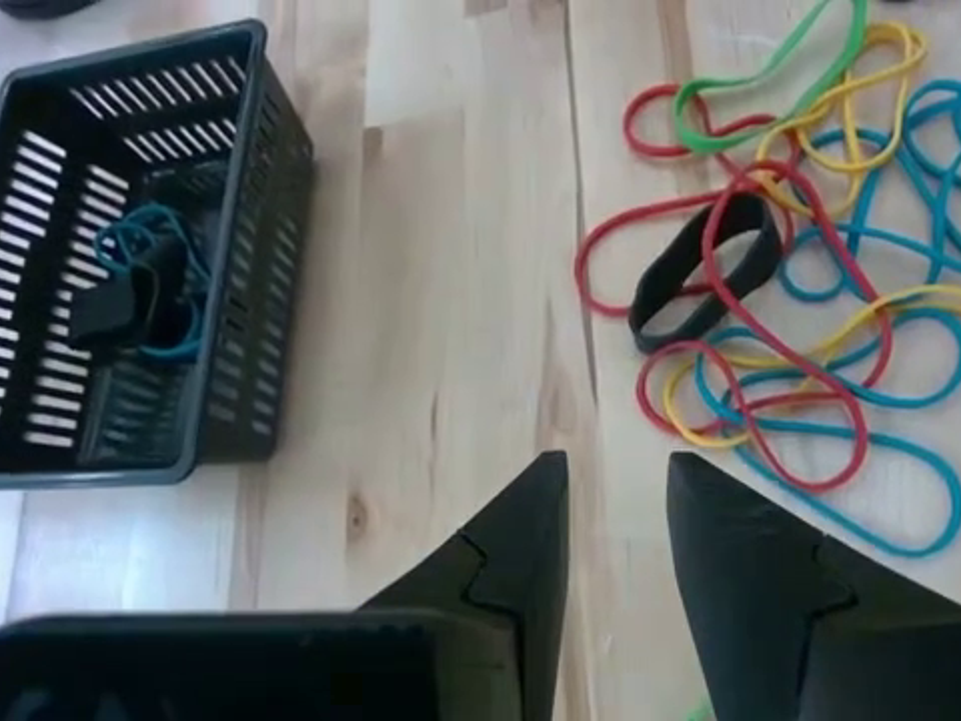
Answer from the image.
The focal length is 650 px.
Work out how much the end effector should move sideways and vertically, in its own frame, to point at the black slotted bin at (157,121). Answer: It's 16.9 centimetres left and 6.0 centimetres up.
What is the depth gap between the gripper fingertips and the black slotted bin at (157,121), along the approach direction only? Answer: Around 17.2 centimetres forward.
